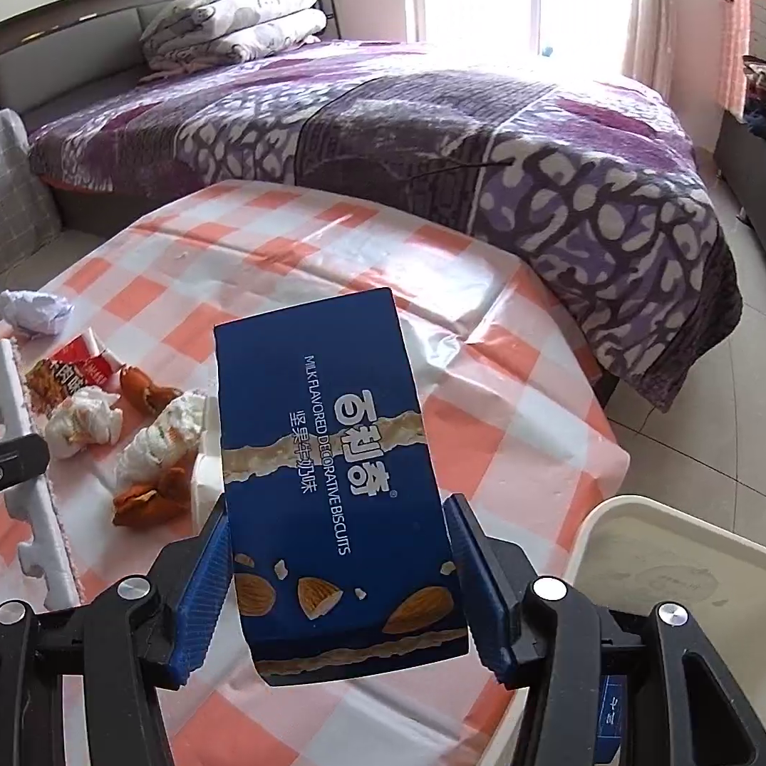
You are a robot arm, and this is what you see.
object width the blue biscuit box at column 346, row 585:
5.2 cm
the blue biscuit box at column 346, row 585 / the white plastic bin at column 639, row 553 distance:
26.6 cm
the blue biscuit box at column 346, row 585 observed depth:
9.8 cm
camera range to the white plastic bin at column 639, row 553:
24.8 cm
